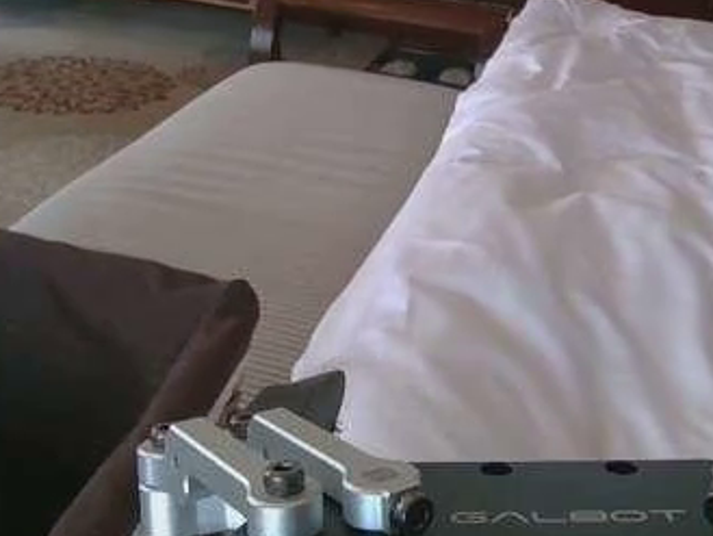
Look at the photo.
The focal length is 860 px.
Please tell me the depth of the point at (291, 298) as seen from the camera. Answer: 35.4 inches
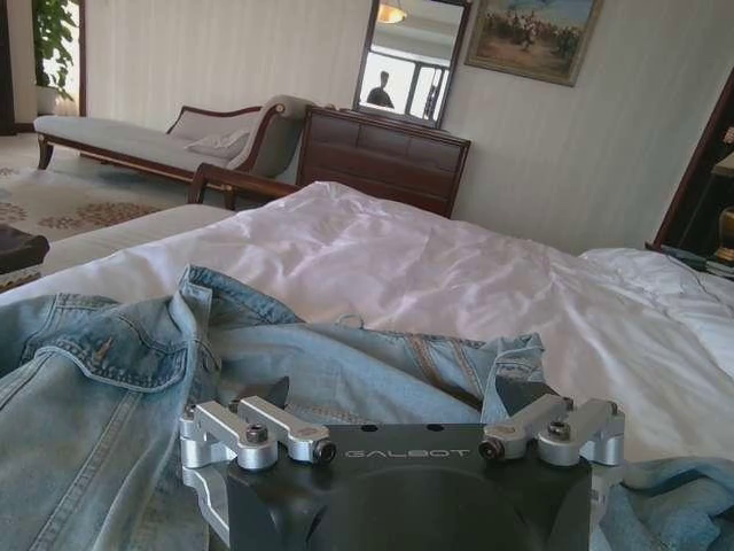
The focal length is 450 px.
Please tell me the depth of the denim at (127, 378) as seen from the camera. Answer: 16.4 inches
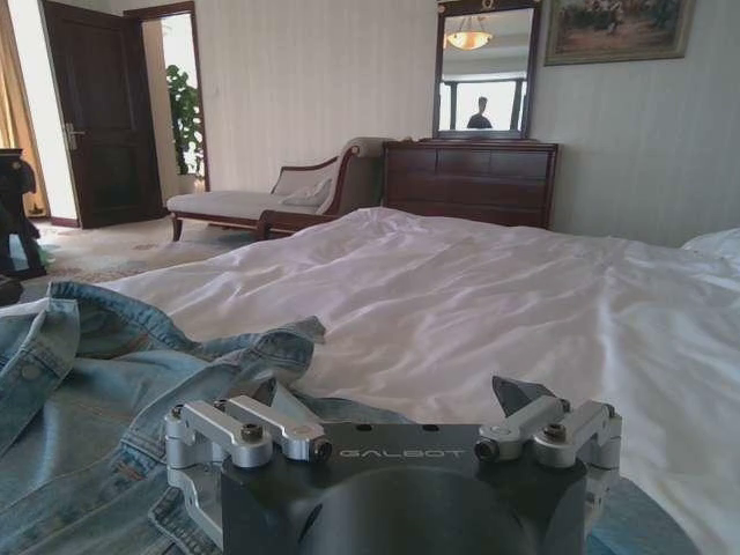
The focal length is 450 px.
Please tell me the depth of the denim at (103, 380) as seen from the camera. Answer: 19.8 inches
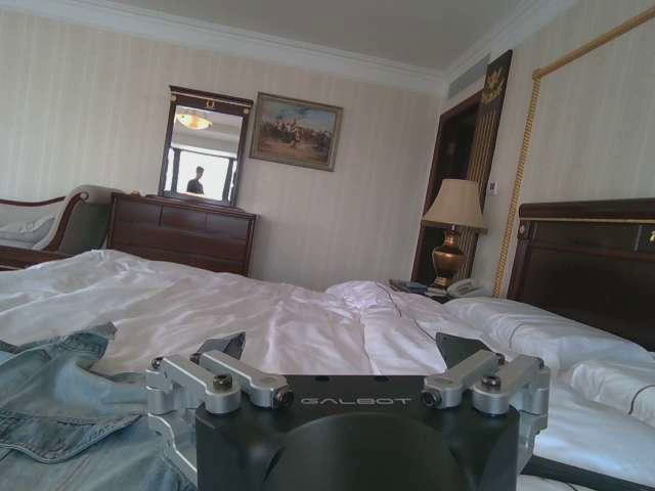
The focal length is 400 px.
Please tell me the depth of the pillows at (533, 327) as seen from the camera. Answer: 56.3 inches
